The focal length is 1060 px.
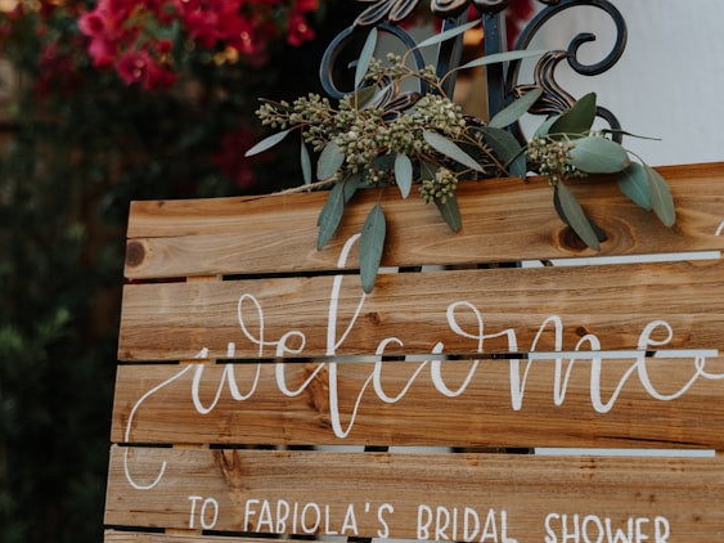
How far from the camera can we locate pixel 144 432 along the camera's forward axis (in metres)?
1.39

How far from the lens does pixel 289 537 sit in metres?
1.36

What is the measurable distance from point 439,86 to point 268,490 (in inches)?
20.8

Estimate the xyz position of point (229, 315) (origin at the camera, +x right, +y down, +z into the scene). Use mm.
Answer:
(-164, 56, 1346)

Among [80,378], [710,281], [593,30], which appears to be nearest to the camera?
[710,281]

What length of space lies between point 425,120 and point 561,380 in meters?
0.33

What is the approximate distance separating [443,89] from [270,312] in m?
0.35

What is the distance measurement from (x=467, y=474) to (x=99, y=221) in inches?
80.1

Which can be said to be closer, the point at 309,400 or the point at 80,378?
the point at 309,400

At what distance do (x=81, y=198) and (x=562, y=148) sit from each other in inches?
79.7

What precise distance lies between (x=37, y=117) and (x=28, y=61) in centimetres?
15

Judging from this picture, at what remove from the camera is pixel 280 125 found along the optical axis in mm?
1305

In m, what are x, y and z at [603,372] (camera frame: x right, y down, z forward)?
(0.26, 0.11, 1.11)

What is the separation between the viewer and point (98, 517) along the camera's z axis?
2558 millimetres

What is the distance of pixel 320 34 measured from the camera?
230 centimetres

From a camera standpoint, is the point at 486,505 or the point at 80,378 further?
the point at 80,378

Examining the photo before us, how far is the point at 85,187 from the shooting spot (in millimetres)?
2822

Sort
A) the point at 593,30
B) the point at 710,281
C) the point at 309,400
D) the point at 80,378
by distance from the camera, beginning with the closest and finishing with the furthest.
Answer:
1. the point at 710,281
2. the point at 309,400
3. the point at 593,30
4. the point at 80,378

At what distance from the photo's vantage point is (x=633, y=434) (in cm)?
110

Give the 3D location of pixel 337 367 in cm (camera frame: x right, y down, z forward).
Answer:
(-3, 11, 127)

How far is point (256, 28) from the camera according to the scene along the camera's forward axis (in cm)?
202

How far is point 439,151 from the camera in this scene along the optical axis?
123 cm
